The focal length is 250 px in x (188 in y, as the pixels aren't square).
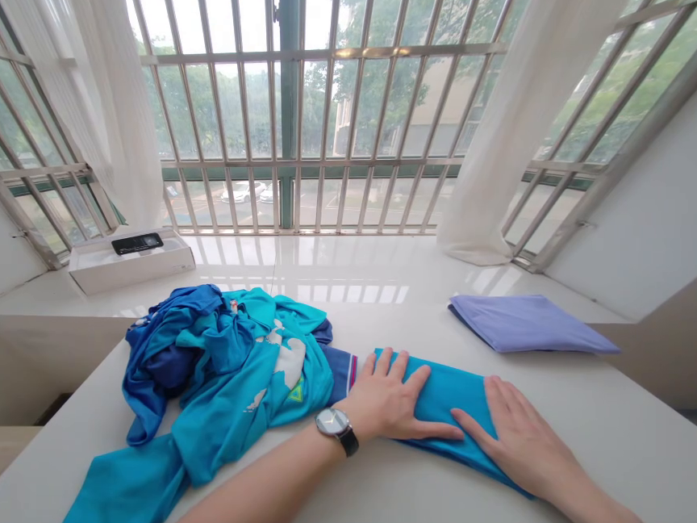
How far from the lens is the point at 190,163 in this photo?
2.927 feet

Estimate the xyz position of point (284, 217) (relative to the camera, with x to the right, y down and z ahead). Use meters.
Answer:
(-0.314, -0.286, 1.177)

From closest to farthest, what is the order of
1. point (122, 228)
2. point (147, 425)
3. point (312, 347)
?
point (147, 425)
point (312, 347)
point (122, 228)

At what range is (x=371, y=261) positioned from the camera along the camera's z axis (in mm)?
1427

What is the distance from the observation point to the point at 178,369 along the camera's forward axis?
12.87 inches

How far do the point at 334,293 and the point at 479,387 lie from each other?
1141mm

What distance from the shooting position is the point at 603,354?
601 millimetres

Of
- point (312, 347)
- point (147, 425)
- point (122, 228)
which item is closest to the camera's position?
point (147, 425)

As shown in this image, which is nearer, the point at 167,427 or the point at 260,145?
the point at 167,427

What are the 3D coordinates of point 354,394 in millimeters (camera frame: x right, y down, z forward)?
(4, 252, 381)

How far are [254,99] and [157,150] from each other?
0.456 m

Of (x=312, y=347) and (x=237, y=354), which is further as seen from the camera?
(x=312, y=347)

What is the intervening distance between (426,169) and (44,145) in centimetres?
143.6

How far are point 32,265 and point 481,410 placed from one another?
1326 millimetres

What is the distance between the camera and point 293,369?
1.327 ft

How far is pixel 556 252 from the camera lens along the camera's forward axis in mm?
1005

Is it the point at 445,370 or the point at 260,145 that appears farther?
the point at 260,145

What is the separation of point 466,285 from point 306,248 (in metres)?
0.829

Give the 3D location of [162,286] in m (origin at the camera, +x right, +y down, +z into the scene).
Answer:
(-0.661, 0.121, 0.762)

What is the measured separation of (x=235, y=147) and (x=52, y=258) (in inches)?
36.53

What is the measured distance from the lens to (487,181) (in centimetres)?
103.3

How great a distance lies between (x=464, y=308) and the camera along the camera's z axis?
0.627 m

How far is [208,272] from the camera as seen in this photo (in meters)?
1.353
